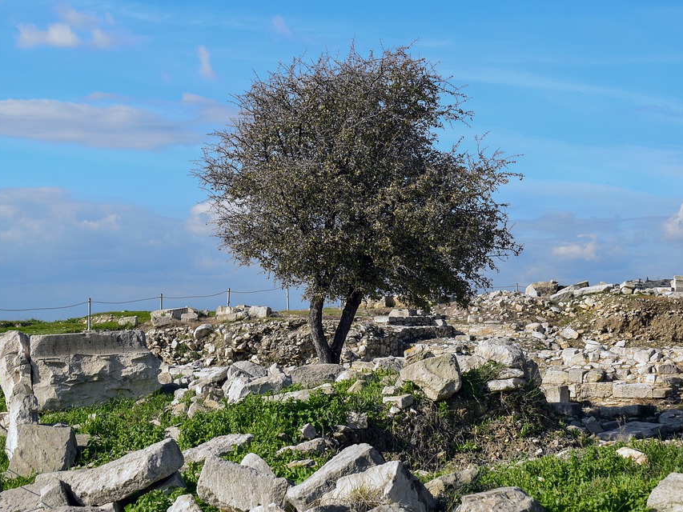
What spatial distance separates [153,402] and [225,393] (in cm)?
142

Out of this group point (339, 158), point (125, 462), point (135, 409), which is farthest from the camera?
point (339, 158)

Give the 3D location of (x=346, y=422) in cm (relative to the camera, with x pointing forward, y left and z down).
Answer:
(985, -6, 224)

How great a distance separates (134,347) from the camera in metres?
13.9

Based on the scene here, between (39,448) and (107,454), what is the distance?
2.84 ft

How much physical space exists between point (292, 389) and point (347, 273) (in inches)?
179

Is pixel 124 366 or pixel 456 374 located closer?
pixel 456 374

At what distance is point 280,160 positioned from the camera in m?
16.6

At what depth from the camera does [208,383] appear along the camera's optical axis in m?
13.6

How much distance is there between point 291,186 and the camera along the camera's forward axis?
15.7m

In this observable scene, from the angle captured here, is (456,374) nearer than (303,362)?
Yes

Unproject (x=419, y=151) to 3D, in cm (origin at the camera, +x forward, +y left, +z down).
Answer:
(1716, -184, -245)

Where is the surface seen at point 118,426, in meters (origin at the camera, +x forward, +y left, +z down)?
(11.14, 3.43, 2.61)

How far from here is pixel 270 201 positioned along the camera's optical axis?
16.1 m

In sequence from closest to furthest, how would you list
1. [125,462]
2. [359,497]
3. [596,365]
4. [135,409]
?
[359,497]
[125,462]
[135,409]
[596,365]

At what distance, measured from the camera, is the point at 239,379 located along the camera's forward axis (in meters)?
12.3

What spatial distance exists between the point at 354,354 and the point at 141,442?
1248 centimetres

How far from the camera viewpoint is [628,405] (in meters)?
15.5

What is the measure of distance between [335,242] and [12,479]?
845 centimetres

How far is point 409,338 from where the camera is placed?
24.2 m

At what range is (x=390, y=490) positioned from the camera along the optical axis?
6.39 metres

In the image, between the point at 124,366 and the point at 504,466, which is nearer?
the point at 504,466

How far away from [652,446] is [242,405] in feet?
17.8
